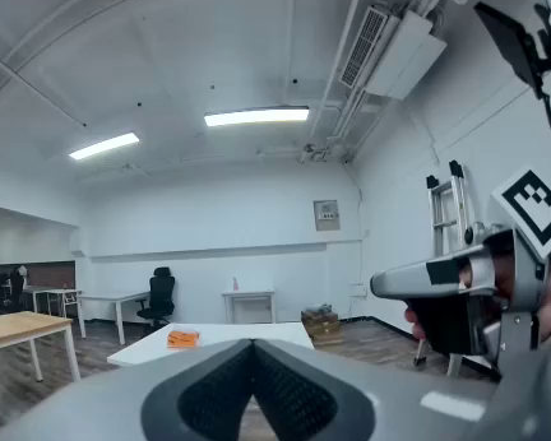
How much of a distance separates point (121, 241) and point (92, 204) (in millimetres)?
1153

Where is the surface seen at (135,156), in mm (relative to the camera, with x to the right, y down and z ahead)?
(-2237, -1135, 2646)

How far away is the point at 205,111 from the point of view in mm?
2285

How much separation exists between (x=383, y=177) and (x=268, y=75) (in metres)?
1.889

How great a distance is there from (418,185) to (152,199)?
3795mm

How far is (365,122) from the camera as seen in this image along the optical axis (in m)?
2.609

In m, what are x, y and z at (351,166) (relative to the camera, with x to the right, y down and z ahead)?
(1.317, -0.953, 3.287)

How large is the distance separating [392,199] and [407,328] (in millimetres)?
1584

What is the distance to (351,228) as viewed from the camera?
10.055ft

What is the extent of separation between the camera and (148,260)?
9.199 feet

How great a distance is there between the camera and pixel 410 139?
1.912m

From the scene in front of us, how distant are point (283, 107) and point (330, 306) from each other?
2650 millimetres

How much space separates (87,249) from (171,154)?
2460mm

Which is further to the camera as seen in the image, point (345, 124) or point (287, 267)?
point (287, 267)

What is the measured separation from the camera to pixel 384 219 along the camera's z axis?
249.9 cm

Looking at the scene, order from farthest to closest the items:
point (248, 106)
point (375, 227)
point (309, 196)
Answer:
point (309, 196), point (375, 227), point (248, 106)

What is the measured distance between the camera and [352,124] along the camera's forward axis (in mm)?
2517

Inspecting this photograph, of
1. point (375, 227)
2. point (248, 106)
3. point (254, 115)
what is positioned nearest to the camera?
point (254, 115)

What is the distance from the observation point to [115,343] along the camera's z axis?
1.758 metres

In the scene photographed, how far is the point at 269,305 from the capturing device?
2795mm

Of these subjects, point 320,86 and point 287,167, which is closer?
point 320,86

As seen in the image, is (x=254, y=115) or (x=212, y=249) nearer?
(x=254, y=115)

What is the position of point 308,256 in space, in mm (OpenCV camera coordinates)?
(517, 563, 2988)
